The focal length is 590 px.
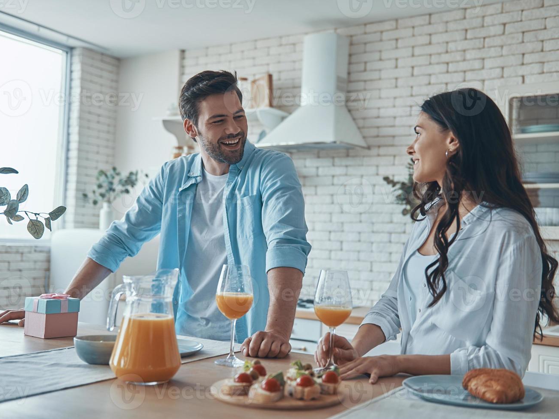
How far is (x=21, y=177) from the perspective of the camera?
183 inches

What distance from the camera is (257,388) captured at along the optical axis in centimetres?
103

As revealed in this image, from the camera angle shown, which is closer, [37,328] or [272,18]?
[37,328]

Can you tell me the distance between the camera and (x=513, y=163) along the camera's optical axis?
157 centimetres

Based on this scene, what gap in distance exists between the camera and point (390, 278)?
3.95 m

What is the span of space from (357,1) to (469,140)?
248 cm

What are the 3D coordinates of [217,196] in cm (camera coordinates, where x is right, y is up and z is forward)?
(-23, 5, 217)

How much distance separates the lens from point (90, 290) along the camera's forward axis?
6.77 feet

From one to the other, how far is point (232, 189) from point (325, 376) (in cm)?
112

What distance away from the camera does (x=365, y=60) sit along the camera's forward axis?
418 cm

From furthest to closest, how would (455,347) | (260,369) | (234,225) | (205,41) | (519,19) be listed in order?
(205,41)
(519,19)
(234,225)
(455,347)
(260,369)

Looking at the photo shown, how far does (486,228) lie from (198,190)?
1131mm

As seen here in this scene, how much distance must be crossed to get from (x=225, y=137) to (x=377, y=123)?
2202mm

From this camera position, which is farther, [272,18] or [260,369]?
[272,18]

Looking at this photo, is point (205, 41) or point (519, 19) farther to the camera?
point (205, 41)

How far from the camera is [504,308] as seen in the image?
4.24 ft

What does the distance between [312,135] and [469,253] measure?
256cm

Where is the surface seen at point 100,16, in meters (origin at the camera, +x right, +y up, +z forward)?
(-1.29, 1.40, 4.23)

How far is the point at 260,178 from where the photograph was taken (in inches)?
81.4

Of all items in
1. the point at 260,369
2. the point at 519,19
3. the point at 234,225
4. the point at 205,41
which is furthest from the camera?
the point at 205,41

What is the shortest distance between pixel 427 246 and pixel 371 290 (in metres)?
2.46

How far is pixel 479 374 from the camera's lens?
1.09 meters

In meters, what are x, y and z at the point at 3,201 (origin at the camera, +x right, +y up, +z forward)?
(-0.70, 0.02, 1.48)
